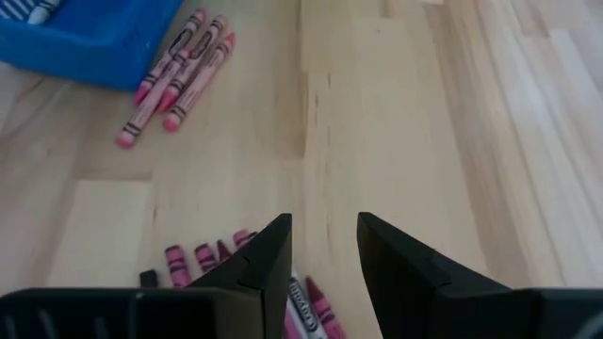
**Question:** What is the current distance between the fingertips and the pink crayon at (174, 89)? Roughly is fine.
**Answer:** approx. 15 cm

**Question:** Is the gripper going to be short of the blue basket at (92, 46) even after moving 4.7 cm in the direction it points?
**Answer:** yes

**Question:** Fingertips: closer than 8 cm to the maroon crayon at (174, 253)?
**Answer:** no

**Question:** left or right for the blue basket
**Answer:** left

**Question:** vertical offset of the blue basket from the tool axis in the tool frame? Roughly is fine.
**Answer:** 6 cm up

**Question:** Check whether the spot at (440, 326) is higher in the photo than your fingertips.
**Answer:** no

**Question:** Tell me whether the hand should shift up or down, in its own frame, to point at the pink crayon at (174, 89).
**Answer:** up

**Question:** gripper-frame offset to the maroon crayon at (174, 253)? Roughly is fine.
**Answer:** 8 cm left / 4 cm down / 4 cm forward

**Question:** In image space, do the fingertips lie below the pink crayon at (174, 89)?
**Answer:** yes

